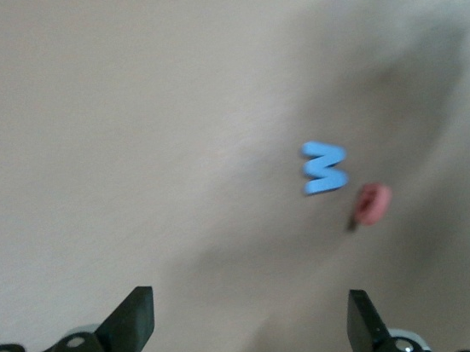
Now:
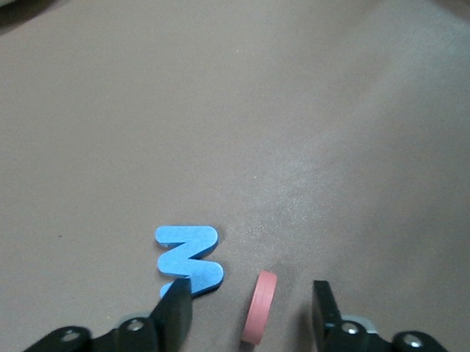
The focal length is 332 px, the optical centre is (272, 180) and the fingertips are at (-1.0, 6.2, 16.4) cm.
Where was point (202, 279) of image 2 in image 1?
[333, 181]
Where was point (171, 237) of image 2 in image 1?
[313, 151]
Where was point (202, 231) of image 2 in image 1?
[335, 150]
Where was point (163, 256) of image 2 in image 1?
[308, 163]
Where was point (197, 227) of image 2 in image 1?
[331, 147]
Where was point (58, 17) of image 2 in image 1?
out of view
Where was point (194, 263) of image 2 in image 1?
[328, 171]
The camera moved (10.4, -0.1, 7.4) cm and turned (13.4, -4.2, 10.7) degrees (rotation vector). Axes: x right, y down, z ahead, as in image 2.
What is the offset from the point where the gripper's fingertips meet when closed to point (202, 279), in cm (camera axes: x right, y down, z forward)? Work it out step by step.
In image 1: (333, 181)
Lens distortion: small
With the camera's turn undone = (333, 181) rotated by (-13.4, 4.2, -10.7) degrees = (367, 246)
Shift in x = 367 - 202 = 165 px
Pixels from centre = 367 - 272 = 95 px
Depth = (focal length * move right - pixels from centre * move ahead) / shift = (332 * 10.4 - 95 * 7.4) / 165 = (3452.8 - 703) / 165 = 2749.8 / 165 = 16.7 cm
Right of the camera = (x - centre x) * depth / focal length = (202 - 272) * 16.7 / 332 = -3.5 cm
Down from the camera = (y - centre y) * depth / focal length = (279 - 180) * 16.7 / 332 = 5.0 cm
From the fingertips = (right, down, depth) - fingertips = (-3.5, 5.0, 16.7) - (-1.0, 6.2, 16.4) = (-2.5, -1.2, 0.3) cm
Between the fingers? maybe
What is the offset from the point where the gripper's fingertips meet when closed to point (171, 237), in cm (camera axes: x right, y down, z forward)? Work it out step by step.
In image 1: (313, 151)
Lens distortion: small
With the camera's turn undone = (313, 151) rotated by (-13.4, 4.2, -10.7) degrees = (339, 219)
Shift in x = 339 - 171 = 168 px
Pixels from centre = 339 - 272 = 67 px
Depth = (focal length * move right - pixels from centre * move ahead) / shift = (332 * 10.4 - 67 * 7.4) / 168 = (3452.8 - 495.8) / 168 = 2957 / 168 = 17.6 cm
Right of the camera = (x - centre x) * depth / focal length = (171 - 272) * 17.6 / 332 = -5.4 cm
Down from the camera = (y - centre y) * depth / focal length = (237 - 180) * 17.6 / 332 = 3.0 cm
From the fingertips = (right, down, depth) - fingertips = (-5.4, 3.0, 17.6) - (-1.0, 6.2, 16.4) = (-4.4, -3.2, 1.2) cm
Between the fingers? no
